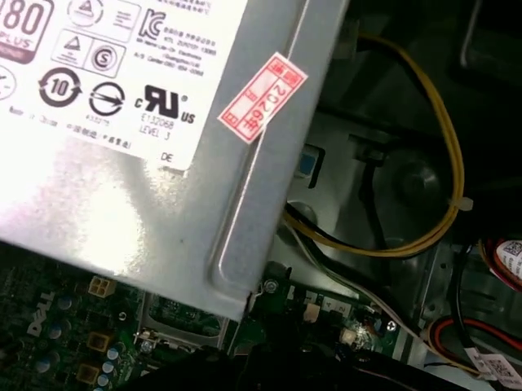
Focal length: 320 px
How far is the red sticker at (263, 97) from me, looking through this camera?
5.3 centimeters, roughly.
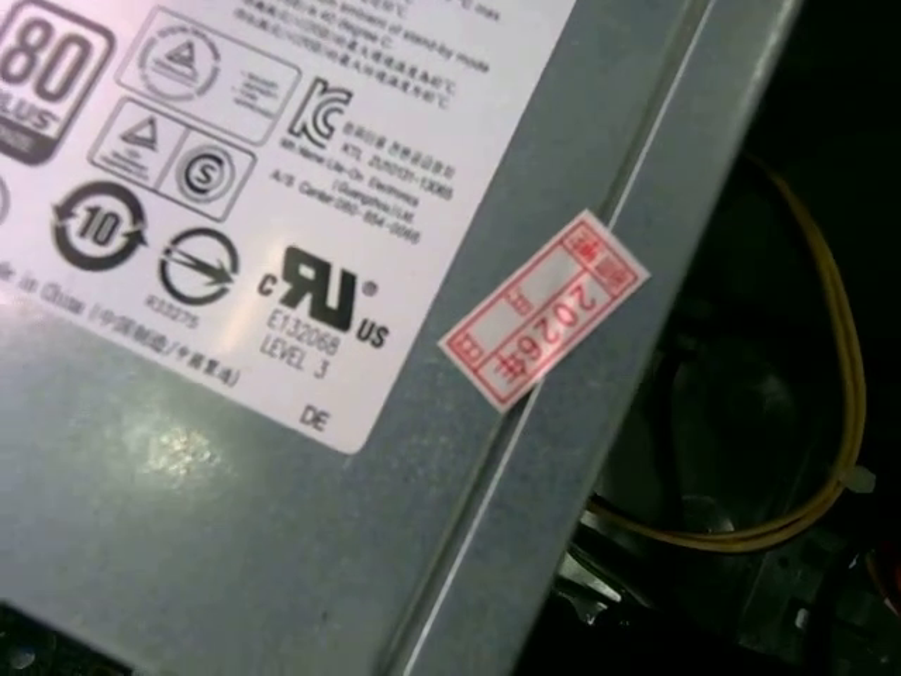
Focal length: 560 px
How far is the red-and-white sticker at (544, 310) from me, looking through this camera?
4.1 centimeters, roughly.
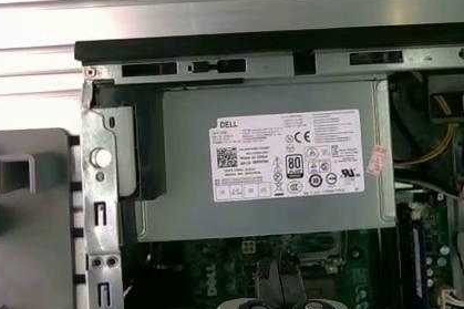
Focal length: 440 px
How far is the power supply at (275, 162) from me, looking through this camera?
22.5 centimeters, roughly.
